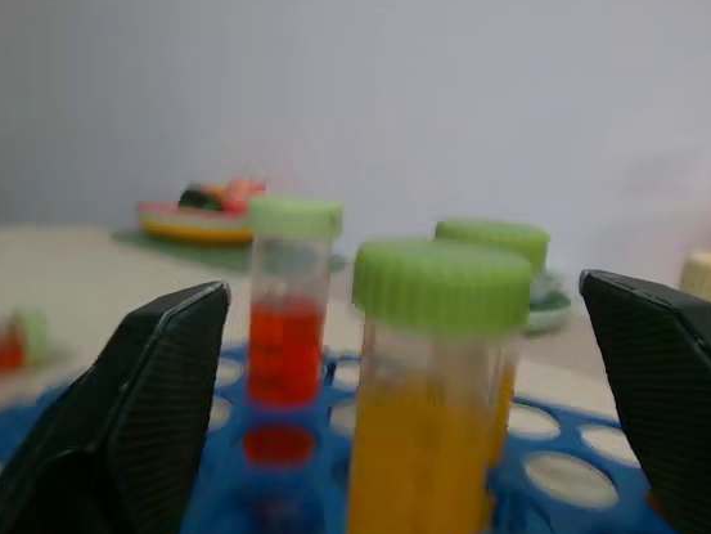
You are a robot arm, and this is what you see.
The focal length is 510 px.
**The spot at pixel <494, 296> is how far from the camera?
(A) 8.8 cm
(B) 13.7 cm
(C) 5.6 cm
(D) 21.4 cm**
A

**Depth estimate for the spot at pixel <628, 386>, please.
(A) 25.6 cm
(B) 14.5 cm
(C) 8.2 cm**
C

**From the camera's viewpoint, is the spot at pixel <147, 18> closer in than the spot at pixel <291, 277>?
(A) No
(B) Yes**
A

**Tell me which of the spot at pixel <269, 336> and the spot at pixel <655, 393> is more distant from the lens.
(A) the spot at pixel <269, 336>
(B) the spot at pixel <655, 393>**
A

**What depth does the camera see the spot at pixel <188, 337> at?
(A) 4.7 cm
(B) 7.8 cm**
B

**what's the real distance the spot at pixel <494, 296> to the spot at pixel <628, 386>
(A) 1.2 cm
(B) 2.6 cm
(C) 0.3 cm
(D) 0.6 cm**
B

